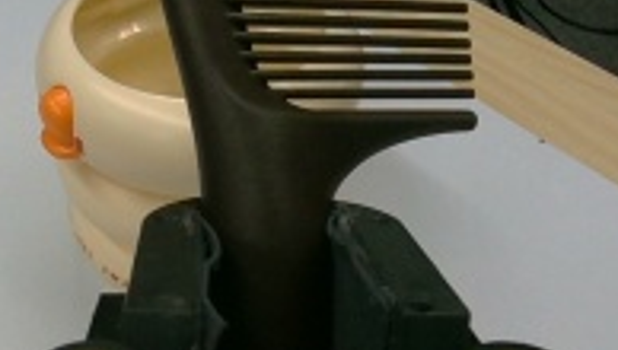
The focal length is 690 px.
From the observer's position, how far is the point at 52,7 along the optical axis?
1.247 ft

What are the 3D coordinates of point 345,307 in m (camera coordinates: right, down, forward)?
(0.004, 0.017, 0.090)

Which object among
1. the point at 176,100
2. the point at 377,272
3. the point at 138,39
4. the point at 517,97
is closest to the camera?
the point at 377,272

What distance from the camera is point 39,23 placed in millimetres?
369

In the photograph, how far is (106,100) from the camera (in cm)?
18.4

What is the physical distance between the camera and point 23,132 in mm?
310

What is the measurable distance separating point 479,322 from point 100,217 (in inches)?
5.60

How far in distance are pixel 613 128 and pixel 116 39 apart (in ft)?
0.849

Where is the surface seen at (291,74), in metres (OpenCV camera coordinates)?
(-0.003, -0.014, 0.096)

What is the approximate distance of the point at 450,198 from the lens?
0.304 m

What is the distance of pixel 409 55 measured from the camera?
0.334ft

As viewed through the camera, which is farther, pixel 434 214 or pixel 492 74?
pixel 492 74

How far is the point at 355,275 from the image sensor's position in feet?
0.281

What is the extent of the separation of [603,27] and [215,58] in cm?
162.8

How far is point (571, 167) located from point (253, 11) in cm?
25.6

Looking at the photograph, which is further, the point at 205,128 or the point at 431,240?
the point at 431,240

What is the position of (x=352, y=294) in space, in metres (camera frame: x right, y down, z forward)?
(0.005, 0.015, 0.088)

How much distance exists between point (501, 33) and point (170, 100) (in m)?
0.292

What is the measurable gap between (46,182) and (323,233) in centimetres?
22.6

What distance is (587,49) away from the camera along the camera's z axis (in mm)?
1515

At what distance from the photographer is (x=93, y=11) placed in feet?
0.749

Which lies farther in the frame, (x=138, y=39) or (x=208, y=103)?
(x=138, y=39)

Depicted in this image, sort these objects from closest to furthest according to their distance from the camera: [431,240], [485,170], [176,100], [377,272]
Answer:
[377,272] < [176,100] < [431,240] < [485,170]
